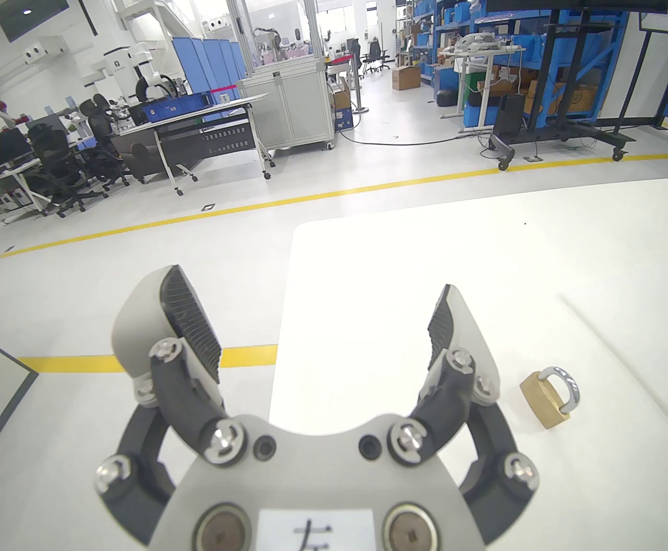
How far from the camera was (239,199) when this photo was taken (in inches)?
96.37

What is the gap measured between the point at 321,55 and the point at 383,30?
4102mm

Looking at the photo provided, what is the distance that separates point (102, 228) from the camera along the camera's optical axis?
100.09 inches

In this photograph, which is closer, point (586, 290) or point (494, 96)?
point (586, 290)

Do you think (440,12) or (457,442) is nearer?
(457,442)

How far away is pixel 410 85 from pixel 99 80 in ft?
17.52

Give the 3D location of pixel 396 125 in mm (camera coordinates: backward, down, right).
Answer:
(-3285, -2017, 974)

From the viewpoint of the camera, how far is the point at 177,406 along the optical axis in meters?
0.07

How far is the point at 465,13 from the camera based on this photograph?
263.2 cm

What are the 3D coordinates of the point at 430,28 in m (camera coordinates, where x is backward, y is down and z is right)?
(-3.929, -4.206, 1.810)

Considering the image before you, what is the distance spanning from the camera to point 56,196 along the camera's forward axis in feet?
10.14

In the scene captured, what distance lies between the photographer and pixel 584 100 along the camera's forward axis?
2022 mm

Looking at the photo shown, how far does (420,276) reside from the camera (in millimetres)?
377

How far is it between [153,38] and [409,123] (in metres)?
4.60

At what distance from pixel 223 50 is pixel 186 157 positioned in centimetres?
125.9

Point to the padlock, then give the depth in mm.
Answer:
(547, 399), 214 mm

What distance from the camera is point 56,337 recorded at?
4.757 feet

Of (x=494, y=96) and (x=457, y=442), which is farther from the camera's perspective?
(x=494, y=96)
